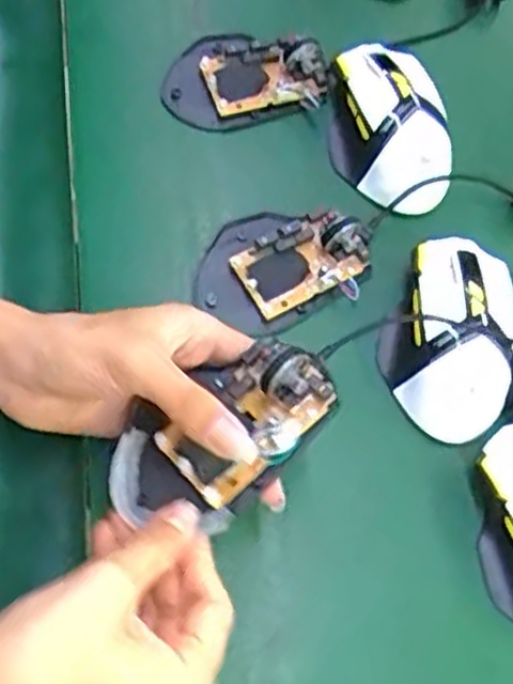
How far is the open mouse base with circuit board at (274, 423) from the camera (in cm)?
36.4
